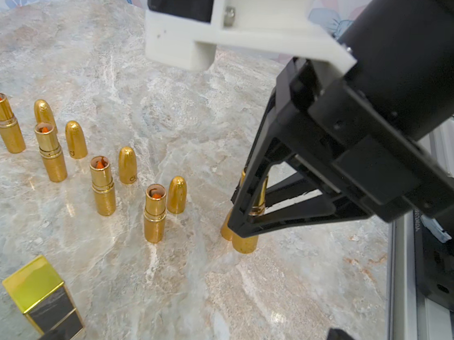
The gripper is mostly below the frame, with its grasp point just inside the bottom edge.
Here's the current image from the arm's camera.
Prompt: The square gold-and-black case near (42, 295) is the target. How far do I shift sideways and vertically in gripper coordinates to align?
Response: left 80 millimetres / down 24 millimetres

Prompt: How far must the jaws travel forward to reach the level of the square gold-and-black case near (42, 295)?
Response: 40 millimetres

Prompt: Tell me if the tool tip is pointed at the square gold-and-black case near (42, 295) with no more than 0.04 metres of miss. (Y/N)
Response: N

